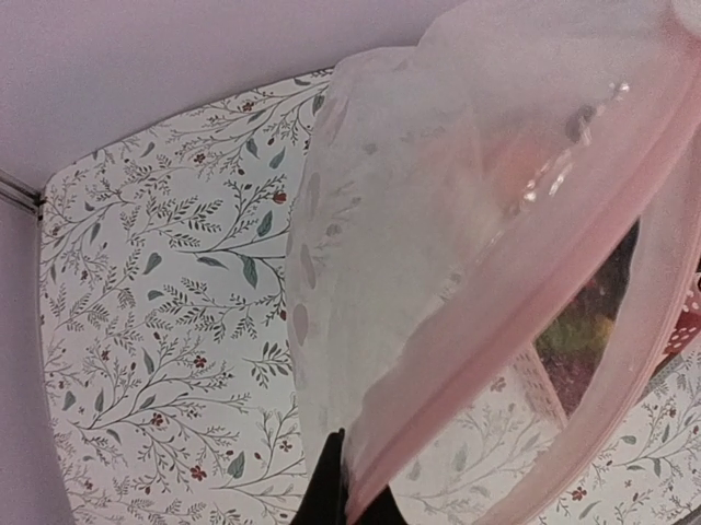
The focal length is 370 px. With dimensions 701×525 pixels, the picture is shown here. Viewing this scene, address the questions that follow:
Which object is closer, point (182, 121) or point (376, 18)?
point (376, 18)

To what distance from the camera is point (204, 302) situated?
15.28 inches

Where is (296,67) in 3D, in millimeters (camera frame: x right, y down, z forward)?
(-68, -255, 454)

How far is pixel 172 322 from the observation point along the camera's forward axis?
1.265 feet

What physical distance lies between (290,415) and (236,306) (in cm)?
12.7

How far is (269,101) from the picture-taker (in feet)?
1.477

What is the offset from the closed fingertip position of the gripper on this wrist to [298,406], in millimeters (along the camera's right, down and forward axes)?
(-48, 95, 254)

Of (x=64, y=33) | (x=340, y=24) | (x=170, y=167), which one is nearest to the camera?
(x=64, y=33)

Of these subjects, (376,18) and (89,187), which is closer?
(376,18)

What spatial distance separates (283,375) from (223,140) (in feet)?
0.965

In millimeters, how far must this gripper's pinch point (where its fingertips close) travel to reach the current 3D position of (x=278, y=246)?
317

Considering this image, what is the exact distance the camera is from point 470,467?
0.312m

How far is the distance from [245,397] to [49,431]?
1.050 feet

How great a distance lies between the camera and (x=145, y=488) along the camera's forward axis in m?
0.336

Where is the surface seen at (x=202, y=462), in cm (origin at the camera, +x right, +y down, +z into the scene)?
(-15.7, 22.1, 34.2)

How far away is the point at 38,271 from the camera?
430 millimetres

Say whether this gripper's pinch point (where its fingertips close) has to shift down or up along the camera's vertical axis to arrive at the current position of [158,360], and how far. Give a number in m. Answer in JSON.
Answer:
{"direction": "down", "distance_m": 0.065}

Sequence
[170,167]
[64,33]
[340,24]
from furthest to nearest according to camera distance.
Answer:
1. [170,167]
2. [340,24]
3. [64,33]

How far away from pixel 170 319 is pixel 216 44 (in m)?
0.330

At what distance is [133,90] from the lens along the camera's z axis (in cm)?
39.8

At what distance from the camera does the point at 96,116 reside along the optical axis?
16.15 inches

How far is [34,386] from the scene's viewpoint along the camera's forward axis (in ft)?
1.250

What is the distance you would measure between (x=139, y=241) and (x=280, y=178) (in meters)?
0.195

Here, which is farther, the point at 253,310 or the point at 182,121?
the point at 182,121

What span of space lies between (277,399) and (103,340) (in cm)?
23.7

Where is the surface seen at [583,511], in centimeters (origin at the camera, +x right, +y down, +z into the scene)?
(25.8, 27.8, 28.6)

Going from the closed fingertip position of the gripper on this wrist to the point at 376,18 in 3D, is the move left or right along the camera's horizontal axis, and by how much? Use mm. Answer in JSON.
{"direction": "right", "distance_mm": 36}
